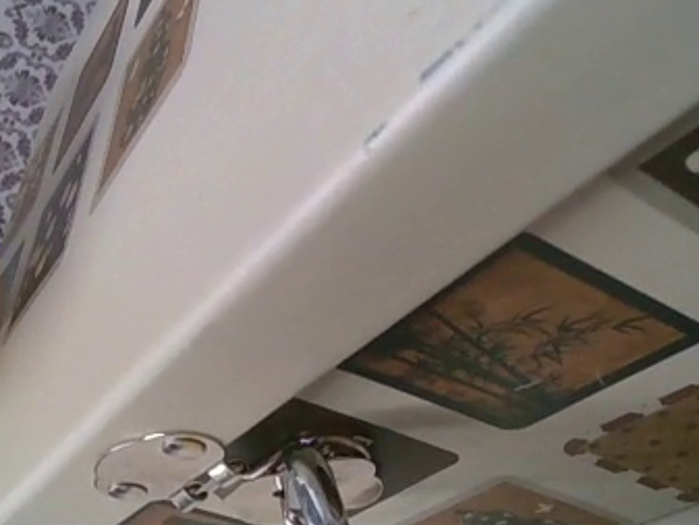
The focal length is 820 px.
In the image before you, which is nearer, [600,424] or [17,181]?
[600,424]

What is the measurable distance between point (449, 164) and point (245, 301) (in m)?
0.022

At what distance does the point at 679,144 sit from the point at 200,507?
0.271 ft

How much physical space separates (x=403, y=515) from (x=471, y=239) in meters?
0.064

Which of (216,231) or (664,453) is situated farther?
(664,453)

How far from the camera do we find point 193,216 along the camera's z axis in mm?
85

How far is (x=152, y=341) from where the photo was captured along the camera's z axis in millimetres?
81

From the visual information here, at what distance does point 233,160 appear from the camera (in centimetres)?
8.1

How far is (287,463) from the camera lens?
99mm

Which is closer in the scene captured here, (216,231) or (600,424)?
(216,231)

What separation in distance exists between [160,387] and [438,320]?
0.029 metres

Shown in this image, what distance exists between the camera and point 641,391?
91 mm

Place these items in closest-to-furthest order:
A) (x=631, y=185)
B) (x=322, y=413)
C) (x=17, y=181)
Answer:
1. (x=631, y=185)
2. (x=322, y=413)
3. (x=17, y=181)

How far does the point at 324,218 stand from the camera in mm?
64

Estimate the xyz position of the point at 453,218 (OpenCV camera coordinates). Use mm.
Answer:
(8, -3, 66)

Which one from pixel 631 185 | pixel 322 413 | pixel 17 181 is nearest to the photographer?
pixel 631 185

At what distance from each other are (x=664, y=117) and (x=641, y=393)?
4.3 cm

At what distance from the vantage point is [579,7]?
0.051 meters

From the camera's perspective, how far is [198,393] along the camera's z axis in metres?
0.084

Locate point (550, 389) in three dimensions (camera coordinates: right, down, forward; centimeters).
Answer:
(2.2, 1.4, 9.0)

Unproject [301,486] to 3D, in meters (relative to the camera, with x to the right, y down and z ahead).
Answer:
(-0.006, 0.026, 0.094)

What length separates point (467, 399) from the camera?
92 millimetres

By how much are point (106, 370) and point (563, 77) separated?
0.060m
